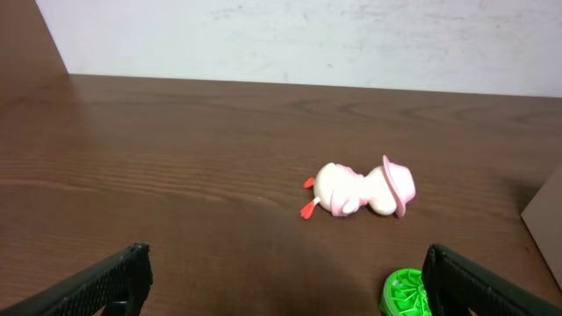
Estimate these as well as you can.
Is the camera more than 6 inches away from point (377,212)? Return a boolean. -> true
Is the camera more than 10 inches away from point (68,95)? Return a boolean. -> true
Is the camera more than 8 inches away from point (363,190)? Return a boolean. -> true
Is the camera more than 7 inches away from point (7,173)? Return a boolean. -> true
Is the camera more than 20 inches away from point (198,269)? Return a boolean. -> false
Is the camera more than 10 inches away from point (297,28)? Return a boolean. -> true
